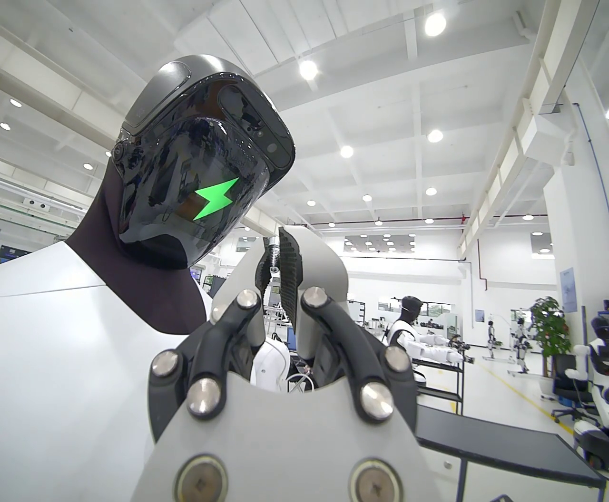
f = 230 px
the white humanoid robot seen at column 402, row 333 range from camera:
77.6 in.
